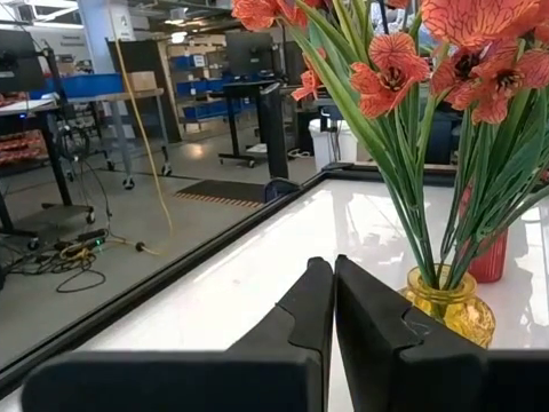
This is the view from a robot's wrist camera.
Can you tell if point <12, 341> is more than 120 cm away from the camera?
Answer:
yes
How far into the scene is point <469, 317>, counting from the camera in cm?
Answer:
Depth: 23 cm.
If I'm looking through this camera, how far away is point <180, 179> in cm?
Answer:
Close to 417 cm.
What is the depth value of point <64, 195> in cm?
Answer:
It's roughly 337 cm from the lens.
Estimate the camera's range to point <64, 317>. Measure in cm.
Answer:
Roughly 194 cm from the viewpoint.
the depth at point <230, 326> in cm?
Answer:
39 cm from the camera.
